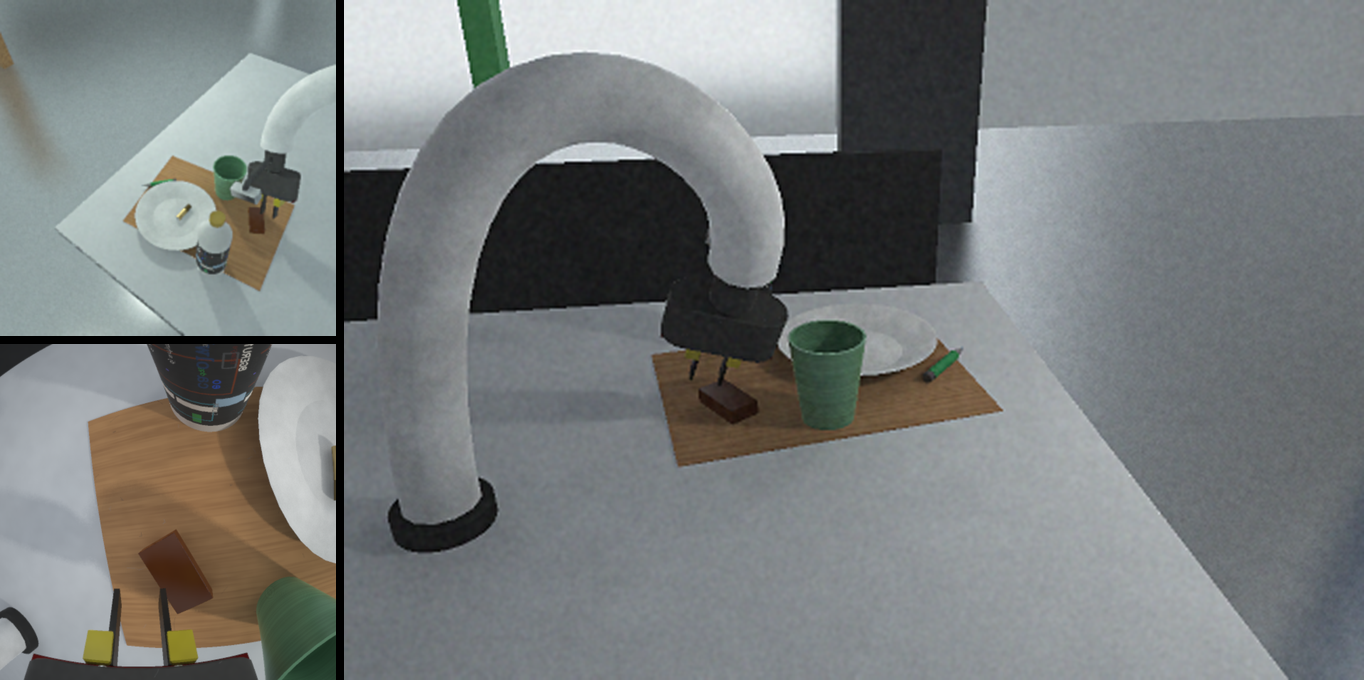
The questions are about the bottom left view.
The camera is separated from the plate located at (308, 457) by 14.0cm.
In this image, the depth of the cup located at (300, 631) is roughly 7.7cm.
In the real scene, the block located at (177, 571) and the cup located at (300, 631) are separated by 10.4cm, point to point.
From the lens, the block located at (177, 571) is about 15.2cm away.
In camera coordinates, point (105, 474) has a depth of 17.4cm.
